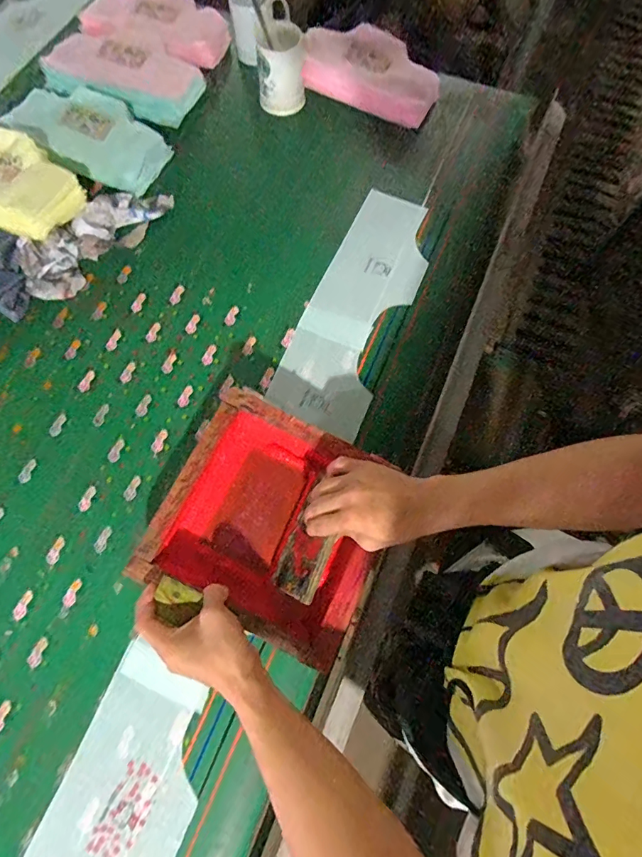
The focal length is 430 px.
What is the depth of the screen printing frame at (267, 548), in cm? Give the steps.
Edges: (175, 480), (369, 574)
True span: about 26.3 cm
Apparent span = sqrt((369 - 175)^2 + (574 - 480)^2) = 216 px
Distance = focal length * true span / apparent span = 430 * 26.3 / 216 = 52.4 cm
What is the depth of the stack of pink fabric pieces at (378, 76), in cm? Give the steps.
Edges: (303, 40), (439, 95)
True span: about 28.2 cm
Apparent span = sqrt((439 - 303)^2 + (95 - 40)^2) = 147 px
Distance = focal length * true span / apparent span = 430 * 28.2 / 147 = 82.5 cm
